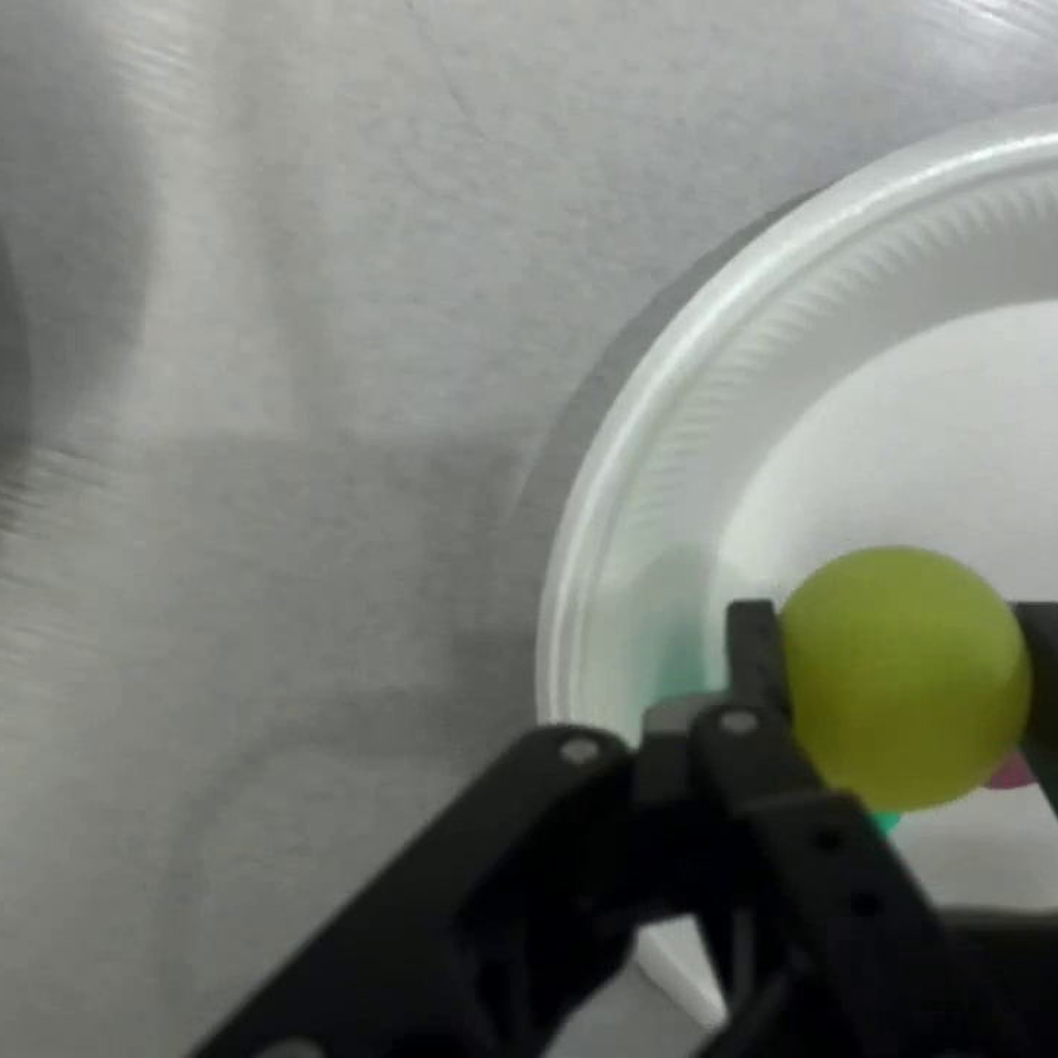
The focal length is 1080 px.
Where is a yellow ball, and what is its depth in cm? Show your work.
Location: (904, 644)
Opposite edges: (892, 547), (926, 808)
Size in pixels = √((926 − 892)² + (808 − 547)²) = 263 px
Physical size ≈ 3.9 cm
Distance = focal length × physical size / size in pixels = 1080 × 3.9 / 263 = 16.0 cm
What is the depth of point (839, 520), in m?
0.237
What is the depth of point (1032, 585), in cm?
24.5
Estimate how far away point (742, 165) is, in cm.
21.8
